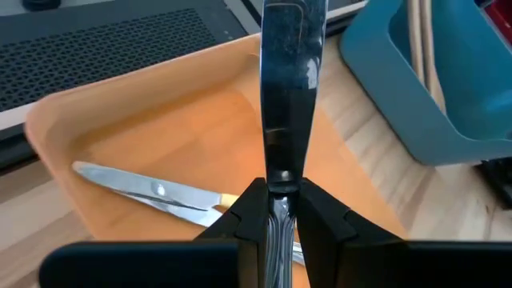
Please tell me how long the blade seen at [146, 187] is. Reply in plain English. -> It measures roughly 103 millimetres.
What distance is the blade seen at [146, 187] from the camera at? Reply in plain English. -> Around 191 millimetres.
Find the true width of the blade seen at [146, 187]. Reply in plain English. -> Probably around 15 millimetres.
